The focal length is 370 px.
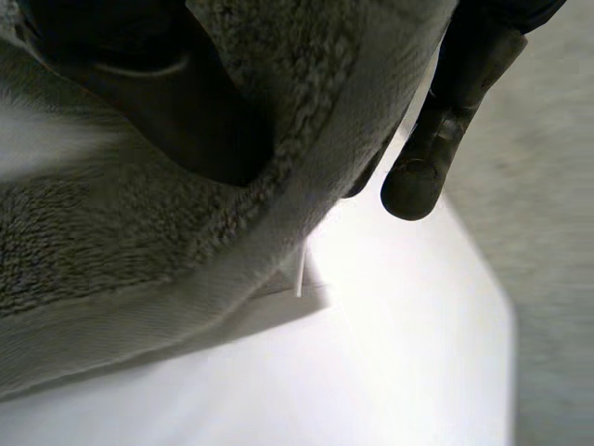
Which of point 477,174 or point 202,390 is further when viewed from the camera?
point 477,174

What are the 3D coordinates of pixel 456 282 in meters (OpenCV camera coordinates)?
(0.226, 0.088, 0.507)

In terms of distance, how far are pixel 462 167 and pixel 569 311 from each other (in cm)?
30.4

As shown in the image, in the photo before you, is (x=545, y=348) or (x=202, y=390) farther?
(x=545, y=348)

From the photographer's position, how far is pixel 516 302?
2.165 ft

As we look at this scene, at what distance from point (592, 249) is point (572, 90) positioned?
250mm

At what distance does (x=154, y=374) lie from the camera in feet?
0.565

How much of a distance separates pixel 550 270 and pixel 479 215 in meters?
0.147

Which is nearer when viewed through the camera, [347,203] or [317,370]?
[317,370]

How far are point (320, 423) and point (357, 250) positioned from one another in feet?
0.523

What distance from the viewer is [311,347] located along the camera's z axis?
25.0cm

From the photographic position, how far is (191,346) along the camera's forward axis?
0.629 feet

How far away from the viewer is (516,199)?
609 millimetres

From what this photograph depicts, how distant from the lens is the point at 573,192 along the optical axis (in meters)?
0.565

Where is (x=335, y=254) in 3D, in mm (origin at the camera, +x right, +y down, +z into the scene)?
(36, 29, 315)

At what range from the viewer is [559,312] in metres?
0.628

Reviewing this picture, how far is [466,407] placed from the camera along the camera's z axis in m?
0.375

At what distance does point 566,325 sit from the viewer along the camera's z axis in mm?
627

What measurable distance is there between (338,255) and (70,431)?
0.223 metres

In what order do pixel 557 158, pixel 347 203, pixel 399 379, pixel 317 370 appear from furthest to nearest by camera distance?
pixel 557 158 → pixel 347 203 → pixel 399 379 → pixel 317 370

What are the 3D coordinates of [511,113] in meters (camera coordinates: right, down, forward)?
(0.346, -0.168, 0.575)

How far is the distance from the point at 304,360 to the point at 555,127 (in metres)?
0.550

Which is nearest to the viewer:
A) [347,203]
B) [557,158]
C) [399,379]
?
[399,379]
